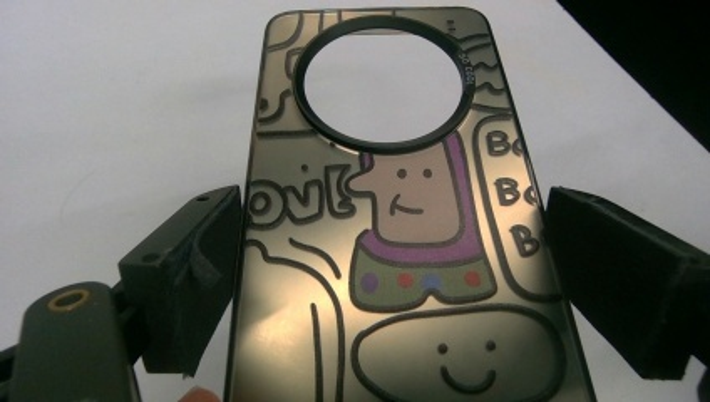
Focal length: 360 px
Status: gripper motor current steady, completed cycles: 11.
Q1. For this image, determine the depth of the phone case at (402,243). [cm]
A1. approx. 8.0 centimetres

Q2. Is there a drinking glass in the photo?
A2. No, there is no drinking glass in the photo.

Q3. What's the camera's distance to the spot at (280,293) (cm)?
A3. approx. 7.6 centimetres

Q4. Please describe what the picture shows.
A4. The picture shows a shiny, metallic-looking phone case with cartoon drawings and a large round opening, positioned between two dark gripper jaws over a pale surface.

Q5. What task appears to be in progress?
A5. Gripping or handling a phone case.

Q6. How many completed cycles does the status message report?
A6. The status message reports 11 completed cycles.

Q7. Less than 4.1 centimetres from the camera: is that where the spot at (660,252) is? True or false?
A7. false

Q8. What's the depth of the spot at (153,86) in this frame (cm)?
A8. approx. 19.6 centimetres

